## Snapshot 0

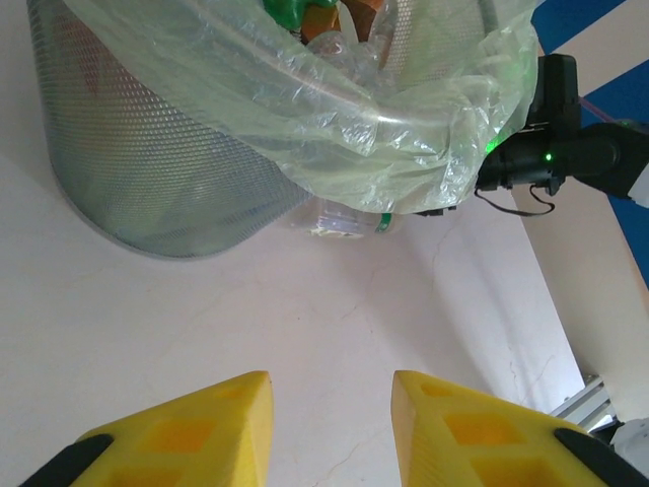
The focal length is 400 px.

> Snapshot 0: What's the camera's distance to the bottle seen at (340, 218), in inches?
19.0 in
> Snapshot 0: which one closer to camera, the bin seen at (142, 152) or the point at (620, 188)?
the bin seen at (142, 152)
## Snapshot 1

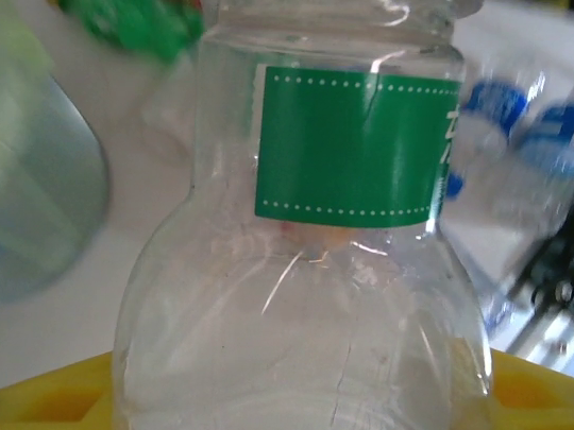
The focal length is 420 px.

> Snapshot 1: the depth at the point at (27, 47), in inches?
8.0 in
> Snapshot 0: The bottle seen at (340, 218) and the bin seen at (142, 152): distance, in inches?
11.7 in
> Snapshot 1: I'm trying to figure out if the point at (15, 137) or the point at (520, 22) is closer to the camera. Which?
the point at (15, 137)
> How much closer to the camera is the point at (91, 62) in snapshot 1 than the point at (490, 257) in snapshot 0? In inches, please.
9.0 in
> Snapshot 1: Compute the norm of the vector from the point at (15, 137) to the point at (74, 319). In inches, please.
9.5 in
